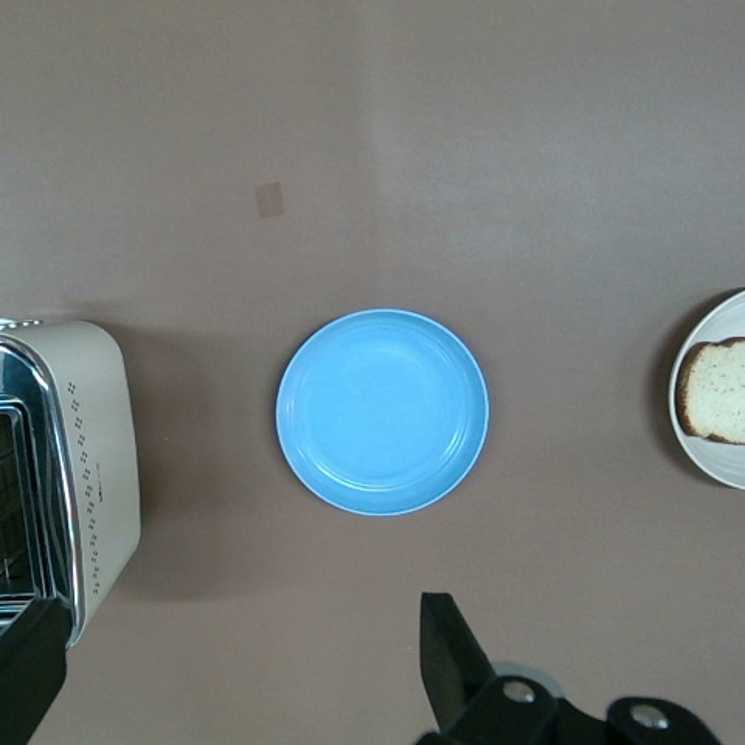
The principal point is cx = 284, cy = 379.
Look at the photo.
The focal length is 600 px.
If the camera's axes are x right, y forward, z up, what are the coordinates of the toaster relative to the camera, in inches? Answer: -7.0, 16.0, -0.5
